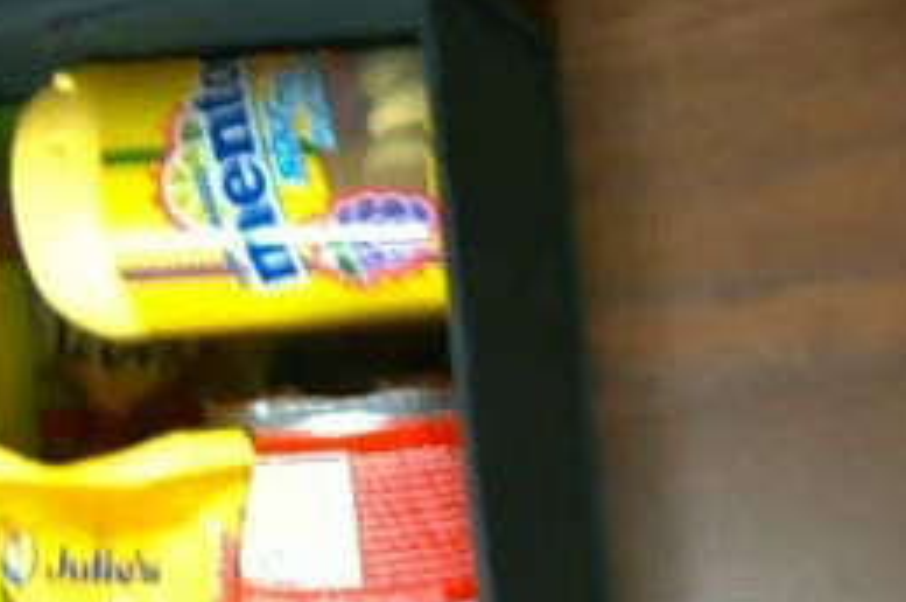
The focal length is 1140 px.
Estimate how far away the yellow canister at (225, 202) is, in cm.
22.5
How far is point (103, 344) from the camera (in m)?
0.26
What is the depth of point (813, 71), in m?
0.25
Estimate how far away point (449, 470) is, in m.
0.22
